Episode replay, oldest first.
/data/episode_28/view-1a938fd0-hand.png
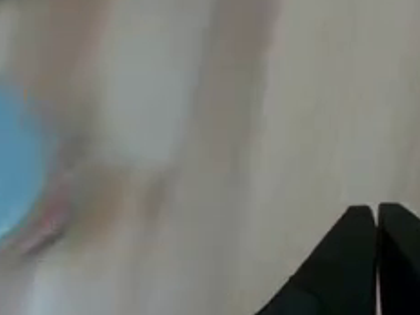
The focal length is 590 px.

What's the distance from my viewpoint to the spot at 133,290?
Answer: 10.1 in
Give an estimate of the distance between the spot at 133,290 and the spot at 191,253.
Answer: 1.1 in
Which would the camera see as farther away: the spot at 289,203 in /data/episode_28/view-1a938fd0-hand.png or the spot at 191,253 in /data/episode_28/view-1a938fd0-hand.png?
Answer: the spot at 191,253 in /data/episode_28/view-1a938fd0-hand.png
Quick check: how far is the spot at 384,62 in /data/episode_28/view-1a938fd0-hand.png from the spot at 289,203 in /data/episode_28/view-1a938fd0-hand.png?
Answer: 2.6 in
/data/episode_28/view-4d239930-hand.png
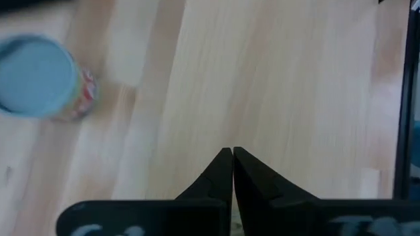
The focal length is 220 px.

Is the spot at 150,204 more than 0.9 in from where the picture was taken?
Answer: yep
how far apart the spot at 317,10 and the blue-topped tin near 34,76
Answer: 10.2 in
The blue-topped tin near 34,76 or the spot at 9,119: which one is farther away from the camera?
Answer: the spot at 9,119
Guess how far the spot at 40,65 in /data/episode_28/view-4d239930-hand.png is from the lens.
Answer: 6.6 in
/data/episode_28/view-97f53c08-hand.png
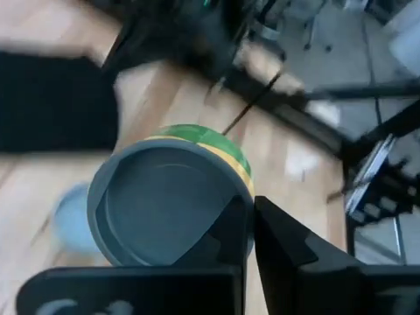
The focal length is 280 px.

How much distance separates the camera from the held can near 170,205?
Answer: 4.7 in
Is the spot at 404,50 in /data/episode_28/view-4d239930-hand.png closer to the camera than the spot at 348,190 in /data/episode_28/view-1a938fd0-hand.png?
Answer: nope
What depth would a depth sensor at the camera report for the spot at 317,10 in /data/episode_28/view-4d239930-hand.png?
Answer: 8.5 in
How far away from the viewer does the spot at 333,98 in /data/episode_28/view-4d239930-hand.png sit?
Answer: 8.2 in
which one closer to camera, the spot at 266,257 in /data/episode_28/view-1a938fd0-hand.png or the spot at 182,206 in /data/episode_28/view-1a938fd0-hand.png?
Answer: the spot at 266,257 in /data/episode_28/view-1a938fd0-hand.png
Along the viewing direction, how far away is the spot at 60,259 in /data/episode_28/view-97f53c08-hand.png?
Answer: 10.9 in
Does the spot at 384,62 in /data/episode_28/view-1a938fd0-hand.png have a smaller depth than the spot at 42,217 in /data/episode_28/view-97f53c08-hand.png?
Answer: yep
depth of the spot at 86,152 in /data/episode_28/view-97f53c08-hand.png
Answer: 13.0 in
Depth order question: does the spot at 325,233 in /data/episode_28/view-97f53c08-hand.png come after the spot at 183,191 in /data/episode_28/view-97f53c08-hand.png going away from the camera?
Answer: yep
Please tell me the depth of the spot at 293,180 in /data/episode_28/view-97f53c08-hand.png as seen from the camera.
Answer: 18.8 in
